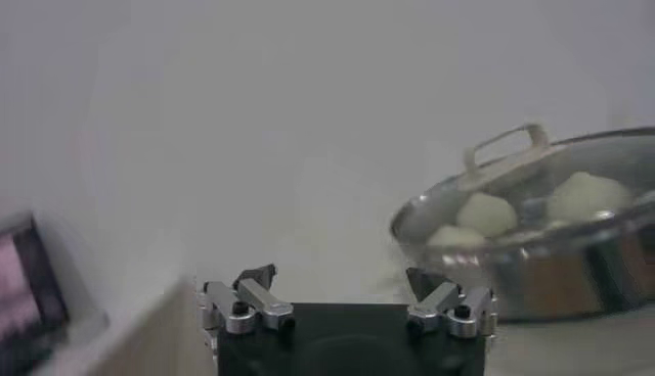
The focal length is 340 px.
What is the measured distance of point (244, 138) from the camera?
2.369 ft

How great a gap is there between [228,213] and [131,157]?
0.812ft

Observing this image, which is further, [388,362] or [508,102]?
[508,102]

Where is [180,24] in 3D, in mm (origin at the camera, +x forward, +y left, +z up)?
(692, 308, 343)

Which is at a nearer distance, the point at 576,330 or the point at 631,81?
the point at 576,330

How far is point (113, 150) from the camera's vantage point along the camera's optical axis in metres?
0.741

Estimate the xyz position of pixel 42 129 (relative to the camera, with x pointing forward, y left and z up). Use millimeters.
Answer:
(742, 639, 134)

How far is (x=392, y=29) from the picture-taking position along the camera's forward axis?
66.5 cm

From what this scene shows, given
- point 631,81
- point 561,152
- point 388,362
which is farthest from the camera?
point 631,81

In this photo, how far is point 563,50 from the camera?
64.8 cm

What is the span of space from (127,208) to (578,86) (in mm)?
986

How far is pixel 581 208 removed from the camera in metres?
0.373

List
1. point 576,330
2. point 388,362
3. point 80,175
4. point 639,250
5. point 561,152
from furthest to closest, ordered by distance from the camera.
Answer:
point 80,175 > point 561,152 > point 576,330 > point 639,250 > point 388,362

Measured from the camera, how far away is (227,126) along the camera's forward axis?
2.362 ft

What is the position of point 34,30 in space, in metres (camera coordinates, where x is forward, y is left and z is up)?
(0.713, 0.630, 0.340)

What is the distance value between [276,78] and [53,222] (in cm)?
61.1

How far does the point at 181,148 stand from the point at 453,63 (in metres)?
0.597

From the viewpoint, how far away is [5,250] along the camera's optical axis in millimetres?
680

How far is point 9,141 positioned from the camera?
0.748m

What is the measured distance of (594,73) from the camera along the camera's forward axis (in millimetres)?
651

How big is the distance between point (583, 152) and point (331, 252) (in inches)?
19.48

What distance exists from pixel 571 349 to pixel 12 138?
104.9 cm

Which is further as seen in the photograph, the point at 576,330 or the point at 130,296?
the point at 130,296
